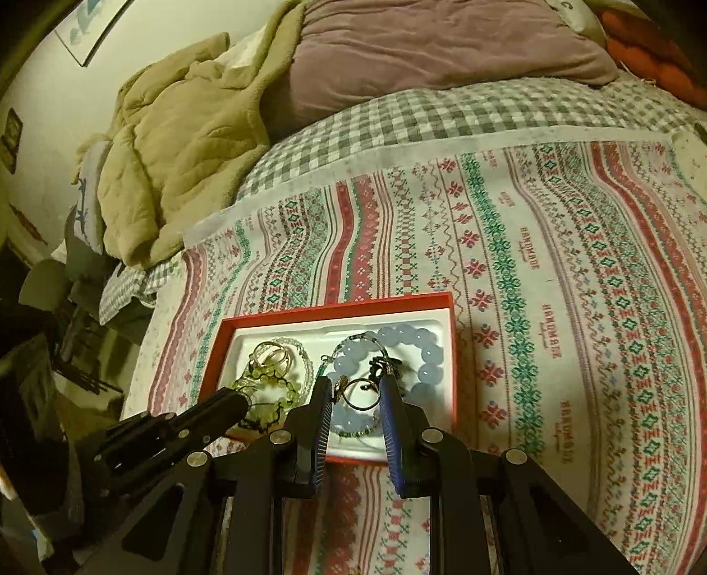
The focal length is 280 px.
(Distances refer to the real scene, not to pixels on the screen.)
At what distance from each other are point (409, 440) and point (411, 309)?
0.098 m

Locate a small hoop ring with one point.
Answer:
(361, 394)

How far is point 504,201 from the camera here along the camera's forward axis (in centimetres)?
23.4

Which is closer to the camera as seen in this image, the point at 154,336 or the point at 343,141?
the point at 343,141

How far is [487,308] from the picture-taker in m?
0.187

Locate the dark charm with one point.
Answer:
[378, 368]

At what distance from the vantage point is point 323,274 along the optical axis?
0.268 meters

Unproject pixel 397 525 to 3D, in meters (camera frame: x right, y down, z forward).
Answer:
(0.027, 0.146, 0.124)

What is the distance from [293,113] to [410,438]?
595 millimetres

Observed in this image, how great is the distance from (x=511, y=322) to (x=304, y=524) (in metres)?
0.208

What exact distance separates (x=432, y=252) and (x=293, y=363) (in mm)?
145

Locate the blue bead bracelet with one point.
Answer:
[425,352]

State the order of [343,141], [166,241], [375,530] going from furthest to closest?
1. [166,241]
2. [343,141]
3. [375,530]

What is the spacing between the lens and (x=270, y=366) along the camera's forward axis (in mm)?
178

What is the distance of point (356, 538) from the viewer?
12.7 centimetres

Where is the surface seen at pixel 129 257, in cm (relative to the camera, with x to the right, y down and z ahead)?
(-51.9, -8.3, 49.1)

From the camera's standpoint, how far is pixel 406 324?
6.37 inches

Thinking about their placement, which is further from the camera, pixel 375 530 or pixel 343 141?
pixel 343 141

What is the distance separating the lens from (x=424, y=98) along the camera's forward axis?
351mm

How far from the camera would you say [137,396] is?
0.358m
